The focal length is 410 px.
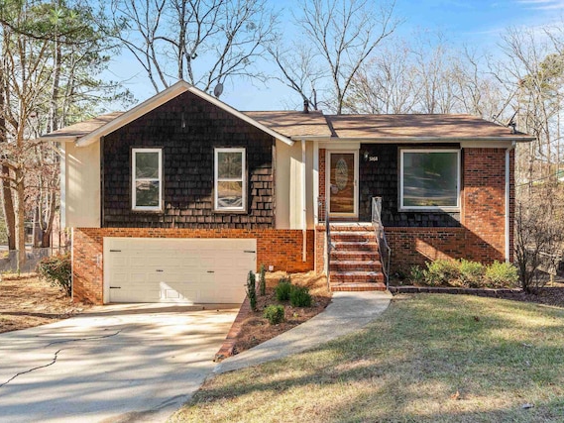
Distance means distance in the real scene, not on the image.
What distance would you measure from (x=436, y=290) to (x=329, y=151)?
465cm

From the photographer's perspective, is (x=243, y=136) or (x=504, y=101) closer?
(x=243, y=136)

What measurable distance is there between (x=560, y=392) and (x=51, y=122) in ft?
71.3

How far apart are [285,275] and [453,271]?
408cm

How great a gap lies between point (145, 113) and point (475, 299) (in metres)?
9.19

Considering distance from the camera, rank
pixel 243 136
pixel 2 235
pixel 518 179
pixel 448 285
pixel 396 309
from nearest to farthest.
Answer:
pixel 396 309
pixel 448 285
pixel 243 136
pixel 518 179
pixel 2 235

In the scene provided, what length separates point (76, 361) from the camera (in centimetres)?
634

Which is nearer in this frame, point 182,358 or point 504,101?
point 182,358

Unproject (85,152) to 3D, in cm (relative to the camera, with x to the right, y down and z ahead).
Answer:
(-536, -162, 1126)

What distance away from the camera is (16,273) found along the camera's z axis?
16063 millimetres

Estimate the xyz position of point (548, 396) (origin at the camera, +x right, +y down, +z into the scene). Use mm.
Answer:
(2490, 1731, 3791)

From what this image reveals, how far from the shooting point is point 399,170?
11.0 m

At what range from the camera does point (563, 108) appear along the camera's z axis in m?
22.4

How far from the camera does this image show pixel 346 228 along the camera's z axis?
10260mm

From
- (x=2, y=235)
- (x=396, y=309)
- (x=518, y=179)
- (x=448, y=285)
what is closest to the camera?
(x=396, y=309)

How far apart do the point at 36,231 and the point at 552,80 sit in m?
31.3

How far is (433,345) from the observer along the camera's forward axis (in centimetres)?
524

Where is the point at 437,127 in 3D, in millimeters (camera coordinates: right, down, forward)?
(4473, -2420, 11706)

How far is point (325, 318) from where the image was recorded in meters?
6.86

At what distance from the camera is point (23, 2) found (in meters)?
12.6

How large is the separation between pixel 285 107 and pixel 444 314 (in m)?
21.5

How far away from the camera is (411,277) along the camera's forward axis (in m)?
9.83
